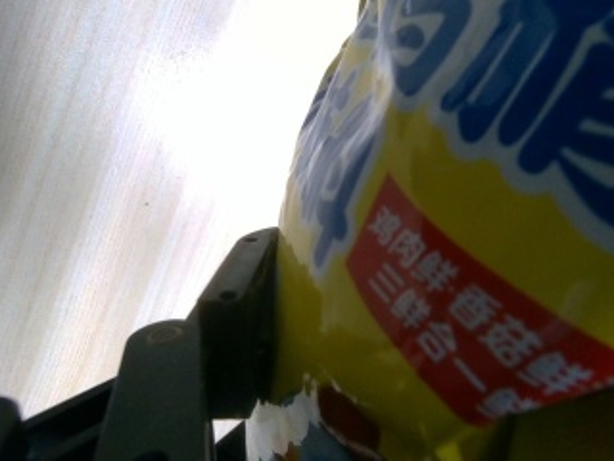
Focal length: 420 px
| the point at (89, 121) or the bag seen at (530, 221) farther away | the point at (89, 121) |
| the point at (352, 291) depth from viewpoint | 0.07m |
| 3D dist the bag seen at (530, 221) to the point at (377, 415) | 0.04m |
| the point at (309, 267) distance from viewpoint | 0.07m |
| point-to-point distance the point at (8, 194)–the point at (89, 121) | 0.04m |
